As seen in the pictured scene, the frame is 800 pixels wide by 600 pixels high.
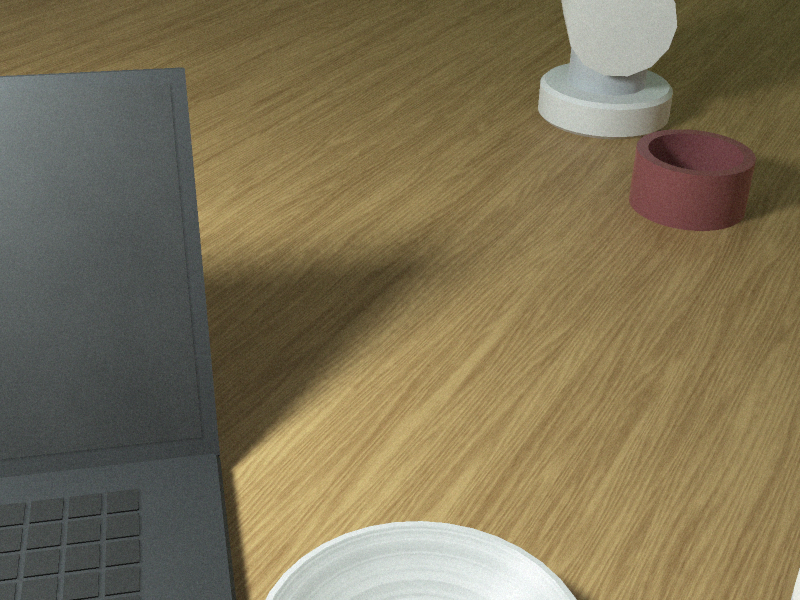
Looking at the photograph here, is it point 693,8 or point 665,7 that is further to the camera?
point 693,8

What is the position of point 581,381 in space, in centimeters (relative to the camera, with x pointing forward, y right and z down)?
(69.0, 11.5, 5.2)

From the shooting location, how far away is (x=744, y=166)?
34.03 inches

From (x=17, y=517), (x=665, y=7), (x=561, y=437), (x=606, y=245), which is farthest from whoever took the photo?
(x=665, y=7)

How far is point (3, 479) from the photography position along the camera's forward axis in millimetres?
580

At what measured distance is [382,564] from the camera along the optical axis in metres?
0.531

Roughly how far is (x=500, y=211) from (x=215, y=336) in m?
0.283

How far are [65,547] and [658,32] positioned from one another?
69.8 centimetres

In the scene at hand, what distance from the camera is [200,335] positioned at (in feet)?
1.981

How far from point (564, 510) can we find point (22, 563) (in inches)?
10.93

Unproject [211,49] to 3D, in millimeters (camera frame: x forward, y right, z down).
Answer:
(1227, -212, -281)

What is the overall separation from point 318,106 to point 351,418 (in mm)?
510

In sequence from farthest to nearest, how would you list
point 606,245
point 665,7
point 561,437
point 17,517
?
point 665,7 → point 606,245 → point 561,437 → point 17,517

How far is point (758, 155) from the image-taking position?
1.005 m

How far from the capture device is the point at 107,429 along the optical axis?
0.592m

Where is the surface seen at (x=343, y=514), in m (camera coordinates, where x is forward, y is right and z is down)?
(0.580, -0.030, 0.114)

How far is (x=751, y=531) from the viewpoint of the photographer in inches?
22.68

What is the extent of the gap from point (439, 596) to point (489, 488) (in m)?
0.090

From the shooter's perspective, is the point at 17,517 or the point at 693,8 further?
the point at 693,8

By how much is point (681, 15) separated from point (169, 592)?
3.622ft

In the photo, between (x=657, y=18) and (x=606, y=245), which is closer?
(x=606, y=245)

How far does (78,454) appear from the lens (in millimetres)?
589

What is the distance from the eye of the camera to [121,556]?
0.532 m
